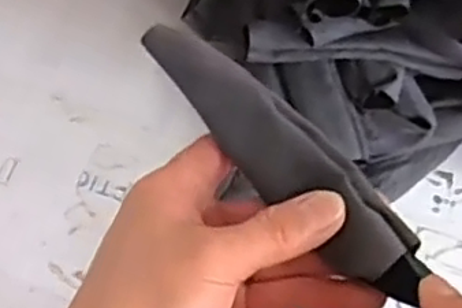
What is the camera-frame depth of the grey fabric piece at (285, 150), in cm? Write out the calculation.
Opposite edges: (148, 29), (419, 300)
Real span across the line of sight ≈ 16.4 cm
Span in pixels = sqrt((419 - 148)^2 + (300 - 29)^2) = 383 px
Focal length ≈ 780 px
Distance = focal length * real span / span in pixels = 780 * 16.4 / 383 = 33.4 cm
